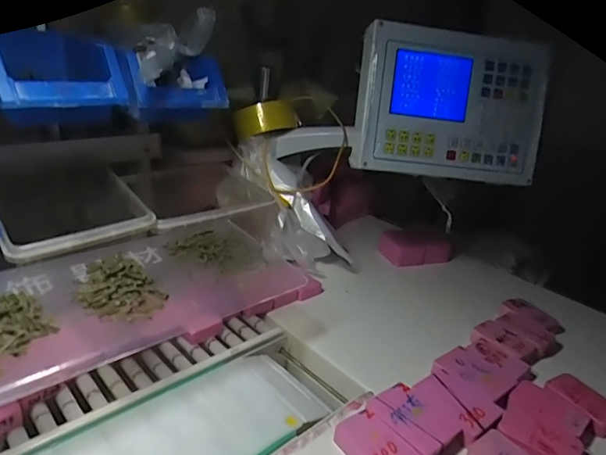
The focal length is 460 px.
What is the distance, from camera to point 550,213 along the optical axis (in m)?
0.649

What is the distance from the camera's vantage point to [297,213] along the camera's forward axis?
72.0cm

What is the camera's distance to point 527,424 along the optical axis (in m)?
0.459

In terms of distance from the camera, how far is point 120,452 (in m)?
0.390

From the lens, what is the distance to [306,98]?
2.697 ft

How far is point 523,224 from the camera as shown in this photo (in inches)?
29.43

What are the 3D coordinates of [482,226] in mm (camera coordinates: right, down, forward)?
(330, -2, 838)

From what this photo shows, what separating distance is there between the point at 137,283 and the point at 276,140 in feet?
1.218

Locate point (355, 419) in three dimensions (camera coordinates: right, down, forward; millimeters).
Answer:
(51, 186, 441)

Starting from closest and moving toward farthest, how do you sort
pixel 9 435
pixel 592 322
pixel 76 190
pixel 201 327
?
1. pixel 9 435
2. pixel 201 327
3. pixel 76 190
4. pixel 592 322

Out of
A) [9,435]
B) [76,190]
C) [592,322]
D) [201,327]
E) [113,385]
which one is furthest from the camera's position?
[592,322]

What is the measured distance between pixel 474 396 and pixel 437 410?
0.051 m

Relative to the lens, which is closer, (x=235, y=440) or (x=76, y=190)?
(x=235, y=440)

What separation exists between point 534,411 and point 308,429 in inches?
9.41

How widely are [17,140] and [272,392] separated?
482 millimetres

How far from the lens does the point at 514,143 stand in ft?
2.073

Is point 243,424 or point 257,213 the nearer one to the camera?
point 243,424

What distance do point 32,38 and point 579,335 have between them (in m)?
0.896

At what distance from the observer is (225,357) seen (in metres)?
0.521

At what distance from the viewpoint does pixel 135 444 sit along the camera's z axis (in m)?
0.398

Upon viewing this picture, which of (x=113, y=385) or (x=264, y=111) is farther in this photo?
(x=264, y=111)

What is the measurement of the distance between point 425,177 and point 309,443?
0.366m

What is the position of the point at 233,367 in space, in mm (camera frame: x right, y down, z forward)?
(-77, 155, 503)
